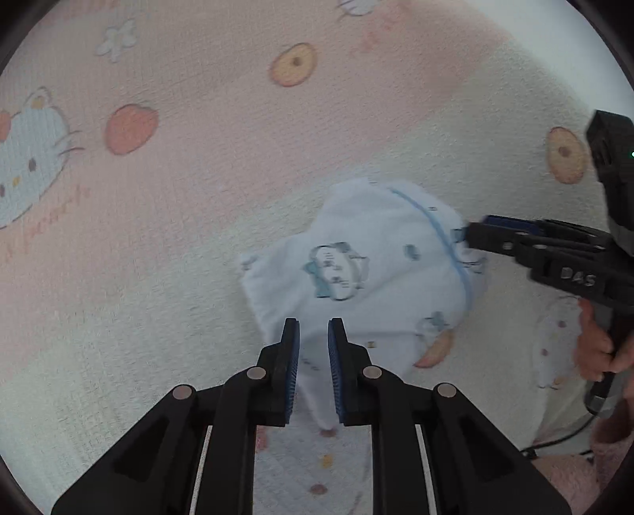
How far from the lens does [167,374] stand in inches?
4.75

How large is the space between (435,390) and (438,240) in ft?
0.369

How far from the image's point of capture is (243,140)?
0.692 ft

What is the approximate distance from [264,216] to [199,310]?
87 millimetres

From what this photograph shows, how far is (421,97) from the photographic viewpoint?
0.206m

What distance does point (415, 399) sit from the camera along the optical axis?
0.064 meters

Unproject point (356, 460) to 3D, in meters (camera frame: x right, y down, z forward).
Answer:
(0.028, 0.128, 0.118)

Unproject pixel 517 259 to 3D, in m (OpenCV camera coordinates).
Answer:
(0.090, -0.002, 0.079)

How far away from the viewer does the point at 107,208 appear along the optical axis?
6.15 inches

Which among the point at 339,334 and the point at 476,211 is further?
the point at 476,211

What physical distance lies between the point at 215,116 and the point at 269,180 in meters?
0.103

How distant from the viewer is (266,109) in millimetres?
219

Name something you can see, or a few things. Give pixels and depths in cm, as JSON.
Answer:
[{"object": "folded pale-blue garment", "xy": [368, 273], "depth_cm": 14.3}]

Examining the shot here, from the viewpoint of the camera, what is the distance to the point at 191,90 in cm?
19.2

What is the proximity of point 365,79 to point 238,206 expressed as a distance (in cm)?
20.2

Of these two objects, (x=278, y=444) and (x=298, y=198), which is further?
(x=298, y=198)

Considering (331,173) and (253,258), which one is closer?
(253,258)

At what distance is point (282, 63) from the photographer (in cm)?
21.0
